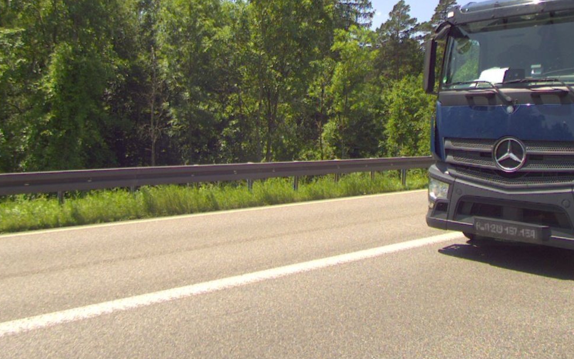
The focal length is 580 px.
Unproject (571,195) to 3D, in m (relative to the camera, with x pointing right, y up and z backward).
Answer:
(2.82, -0.14, -6.04)

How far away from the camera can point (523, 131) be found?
6.33 metres

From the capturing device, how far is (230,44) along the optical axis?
2535cm

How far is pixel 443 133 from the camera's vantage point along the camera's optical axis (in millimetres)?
7139

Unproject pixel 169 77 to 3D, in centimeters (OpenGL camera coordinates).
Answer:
(-519, 431, -2524)

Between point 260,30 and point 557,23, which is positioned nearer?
point 557,23

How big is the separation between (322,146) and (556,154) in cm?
2309

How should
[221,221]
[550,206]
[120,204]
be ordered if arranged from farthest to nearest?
1. [120,204]
2. [221,221]
3. [550,206]

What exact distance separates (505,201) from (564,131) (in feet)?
3.17

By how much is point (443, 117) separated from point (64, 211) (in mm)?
5772

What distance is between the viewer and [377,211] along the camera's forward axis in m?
10.6

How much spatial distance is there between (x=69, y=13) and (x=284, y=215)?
41.7 feet

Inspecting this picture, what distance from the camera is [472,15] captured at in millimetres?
7028

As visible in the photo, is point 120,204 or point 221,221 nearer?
point 221,221

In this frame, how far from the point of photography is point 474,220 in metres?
6.84

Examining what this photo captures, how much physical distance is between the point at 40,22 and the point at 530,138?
21.1 m

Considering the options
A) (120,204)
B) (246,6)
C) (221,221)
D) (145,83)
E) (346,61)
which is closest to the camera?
(221,221)

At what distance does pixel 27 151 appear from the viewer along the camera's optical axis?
1941 centimetres

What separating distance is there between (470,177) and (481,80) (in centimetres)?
107

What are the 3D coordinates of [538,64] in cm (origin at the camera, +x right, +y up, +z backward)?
(267, 119, -632)

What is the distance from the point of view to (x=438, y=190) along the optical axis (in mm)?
7314

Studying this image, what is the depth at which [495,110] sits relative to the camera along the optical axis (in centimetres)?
655

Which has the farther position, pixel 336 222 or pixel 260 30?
pixel 260 30
